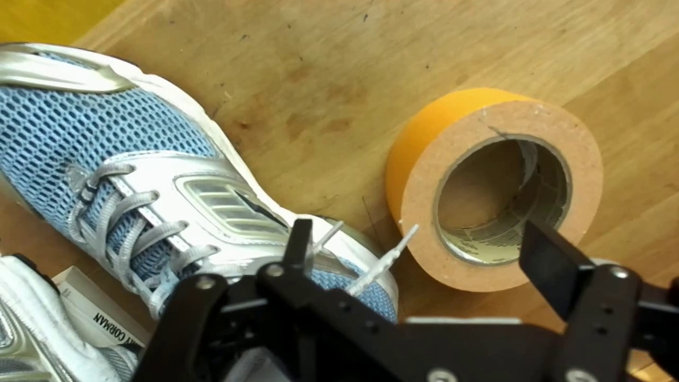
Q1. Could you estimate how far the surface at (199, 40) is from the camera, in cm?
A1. Depth: 22 cm.

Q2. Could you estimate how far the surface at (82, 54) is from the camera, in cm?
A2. Depth: 18 cm.

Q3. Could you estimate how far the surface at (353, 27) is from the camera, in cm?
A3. Depth: 22 cm.

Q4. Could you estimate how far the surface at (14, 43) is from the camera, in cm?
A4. Depth: 17 cm.

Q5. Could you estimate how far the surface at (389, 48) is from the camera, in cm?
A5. Depth: 23 cm.

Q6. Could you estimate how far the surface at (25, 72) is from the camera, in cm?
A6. Depth: 17 cm.

